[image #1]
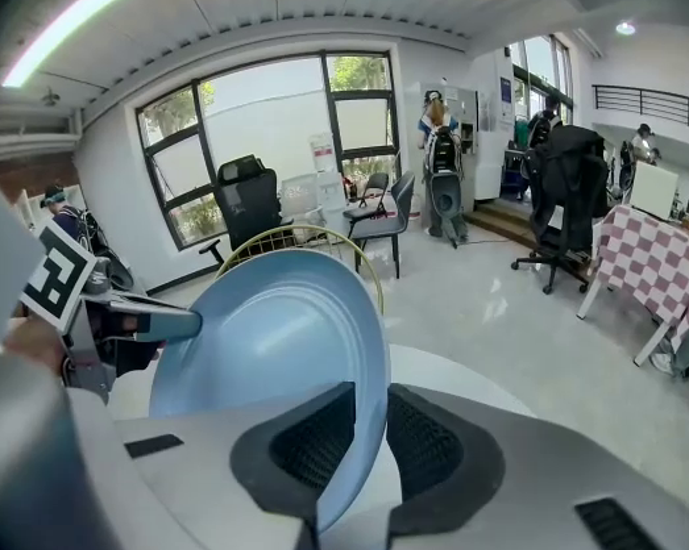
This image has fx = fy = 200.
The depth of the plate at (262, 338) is 0.18 m.
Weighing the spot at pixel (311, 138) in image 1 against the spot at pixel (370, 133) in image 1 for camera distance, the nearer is the spot at pixel (311, 138) in image 1.
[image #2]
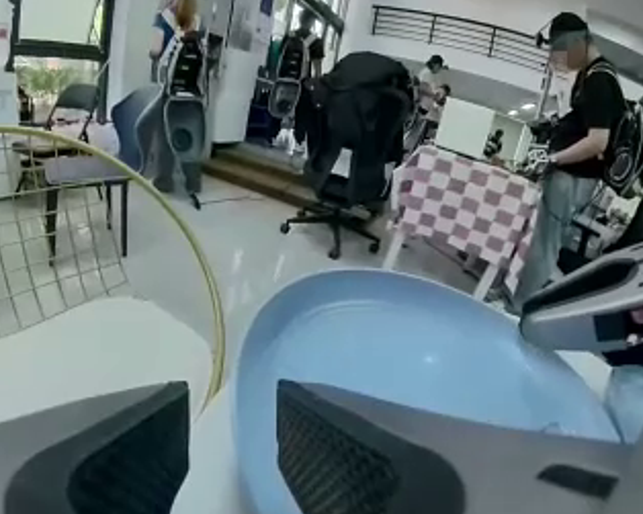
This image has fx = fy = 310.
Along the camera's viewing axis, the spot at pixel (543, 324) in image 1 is 0.81 m out.
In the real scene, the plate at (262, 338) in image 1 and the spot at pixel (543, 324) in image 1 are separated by 1.41 m, point to point.
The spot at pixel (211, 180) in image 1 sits 2.31 m from the camera.
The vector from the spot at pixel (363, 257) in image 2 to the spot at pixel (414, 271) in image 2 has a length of 0.33 m.
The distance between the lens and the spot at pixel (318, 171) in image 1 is 2.07 m.
